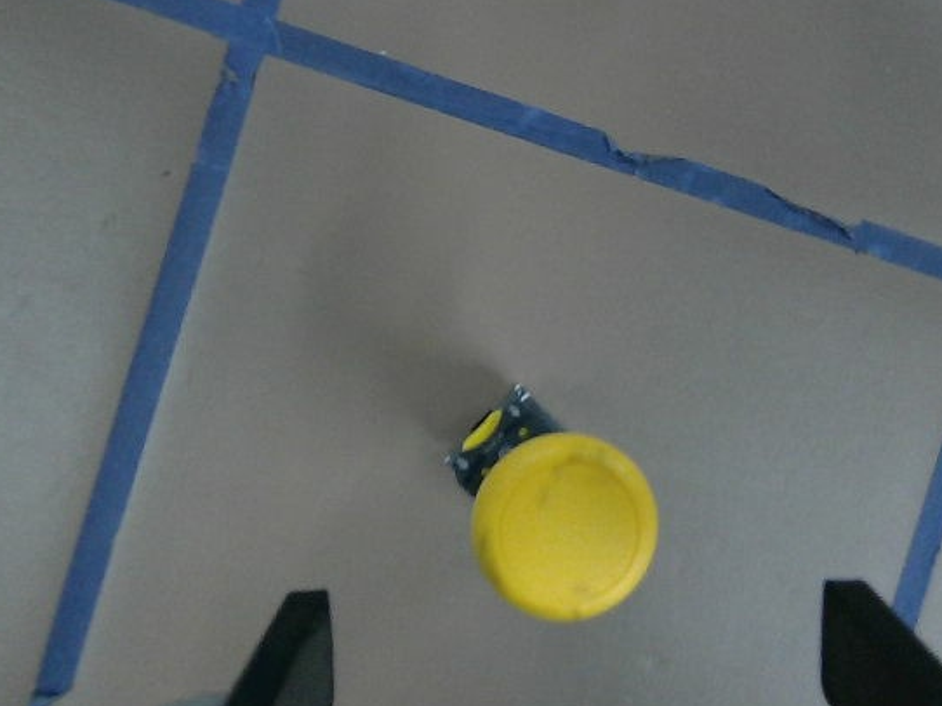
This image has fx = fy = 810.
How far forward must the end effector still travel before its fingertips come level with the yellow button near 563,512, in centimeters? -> 0.9
